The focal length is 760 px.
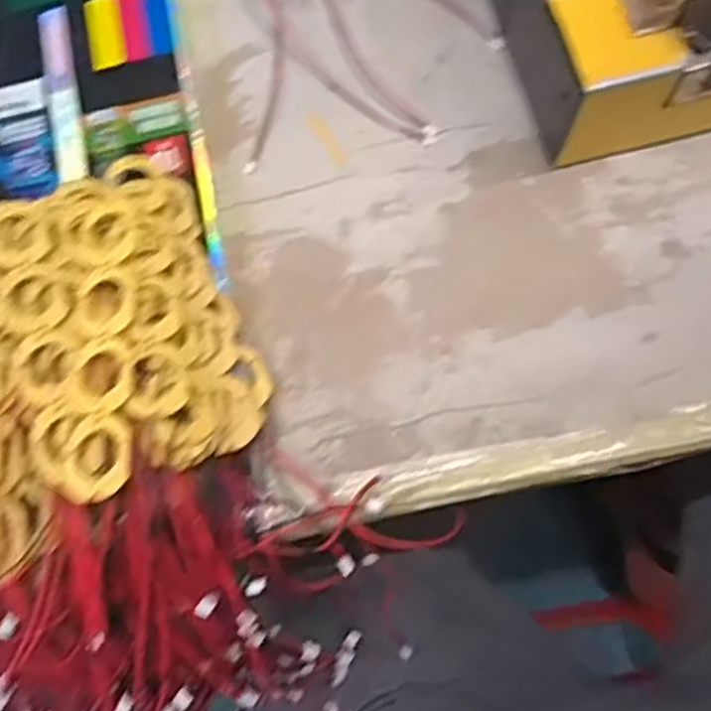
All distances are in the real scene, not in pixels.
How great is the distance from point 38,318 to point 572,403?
0.883 feet

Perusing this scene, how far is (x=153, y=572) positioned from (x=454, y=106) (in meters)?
0.293

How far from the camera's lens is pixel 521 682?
0.489m

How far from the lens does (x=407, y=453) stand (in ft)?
1.255

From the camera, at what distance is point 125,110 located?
441mm

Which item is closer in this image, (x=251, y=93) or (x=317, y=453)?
(x=317, y=453)

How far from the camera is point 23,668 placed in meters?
0.354

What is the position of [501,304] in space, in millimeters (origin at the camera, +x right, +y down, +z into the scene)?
(75, -27, 399)

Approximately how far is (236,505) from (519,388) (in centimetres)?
15.0

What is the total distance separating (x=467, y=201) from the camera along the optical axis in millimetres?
414

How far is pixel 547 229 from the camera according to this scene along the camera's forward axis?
0.409m

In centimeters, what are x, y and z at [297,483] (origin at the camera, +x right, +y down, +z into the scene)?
(-2.9, 6.2, 38.1)

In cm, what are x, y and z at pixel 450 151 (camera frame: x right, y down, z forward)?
(5.3, -11.5, 42.3)

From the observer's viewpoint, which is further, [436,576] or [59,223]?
[436,576]

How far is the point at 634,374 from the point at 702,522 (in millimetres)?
234

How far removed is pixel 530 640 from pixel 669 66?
35.2cm

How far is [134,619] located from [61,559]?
4.3cm

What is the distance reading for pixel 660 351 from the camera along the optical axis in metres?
0.389

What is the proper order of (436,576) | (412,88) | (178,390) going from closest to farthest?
(178,390)
(412,88)
(436,576)

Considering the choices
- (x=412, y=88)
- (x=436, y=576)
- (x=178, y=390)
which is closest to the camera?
(x=178, y=390)

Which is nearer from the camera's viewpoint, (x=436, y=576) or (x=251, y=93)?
(x=251, y=93)

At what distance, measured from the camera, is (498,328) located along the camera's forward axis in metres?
0.396

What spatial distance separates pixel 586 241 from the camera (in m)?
0.406
